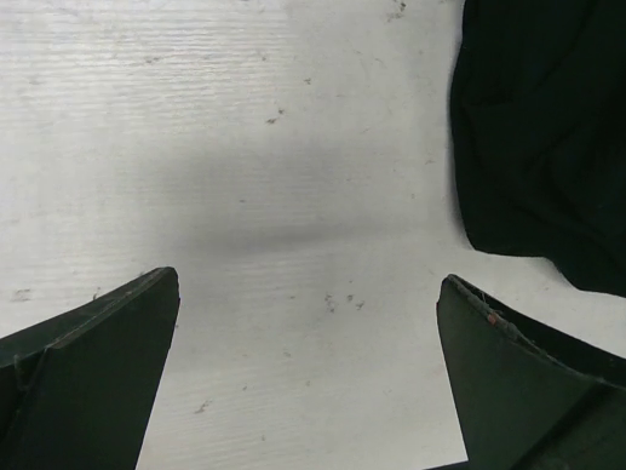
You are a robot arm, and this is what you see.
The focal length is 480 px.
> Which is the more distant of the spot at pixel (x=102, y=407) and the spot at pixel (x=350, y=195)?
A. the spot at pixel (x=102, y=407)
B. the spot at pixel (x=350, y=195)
B
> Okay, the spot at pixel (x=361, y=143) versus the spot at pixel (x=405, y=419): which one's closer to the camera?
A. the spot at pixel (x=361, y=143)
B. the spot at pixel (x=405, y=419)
A
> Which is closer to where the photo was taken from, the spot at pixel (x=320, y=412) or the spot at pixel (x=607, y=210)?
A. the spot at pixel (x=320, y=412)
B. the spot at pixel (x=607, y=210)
B
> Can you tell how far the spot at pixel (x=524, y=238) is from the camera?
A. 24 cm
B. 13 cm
A
